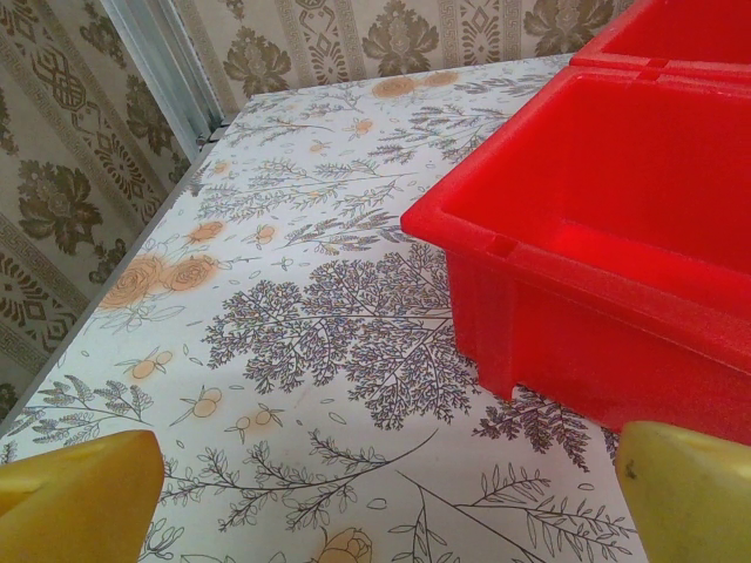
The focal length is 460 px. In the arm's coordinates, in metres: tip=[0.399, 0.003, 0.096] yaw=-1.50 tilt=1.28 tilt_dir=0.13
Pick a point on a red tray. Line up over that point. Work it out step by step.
Red tray: at (593, 228)
Going straight down, the gripper lands: below the image
Error right in the image ~ 0.095 m
Error up in the image ~ 0.142 m
Image right, in the arm's axes = (cos(yaw), sin(yaw)) = (cos(-1.50), sin(-1.50)) = (0.071, -0.997)
Image up, in the arm's axes = (-sin(yaw), cos(yaw)) = (0.997, 0.071)
Move = error right * image right + error up * image up = 0.095 * (0.071, -0.997) + 0.142 * (0.997, 0.071) = (0.148, -0.085) m
Goal = tip + move = (0.399, 0.003) + (0.148, -0.085) = (0.547, -0.082) m
Distance to move = sqrt(0.148**2 + (-0.085)**2) = 0.171 m
Lined up before the move (within 0.02 m)? 0.171 >= 0.02, so no
